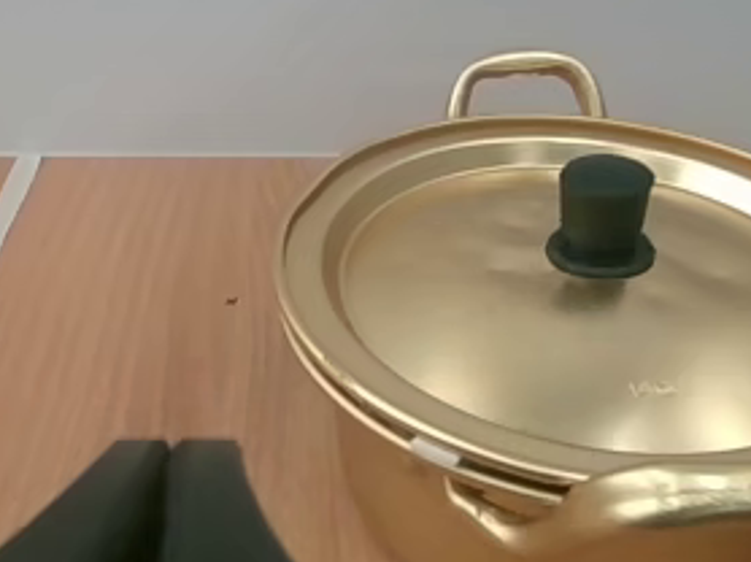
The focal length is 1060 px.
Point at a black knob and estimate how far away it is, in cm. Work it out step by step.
Pixel: (606, 190)
Opposite edges: (601, 155), (601, 276)
Span in pixels = 276 - 155 = 121 px
Actual span ≈ 3.1 cm
Distance = focal length * actual span / span in pixels = 1060 * 3.1 / 121 = 27.2 cm
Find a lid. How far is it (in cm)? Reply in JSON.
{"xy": [571, 298], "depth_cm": 26.2}
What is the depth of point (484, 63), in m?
0.357
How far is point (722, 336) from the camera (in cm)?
25.2
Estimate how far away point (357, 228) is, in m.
0.306
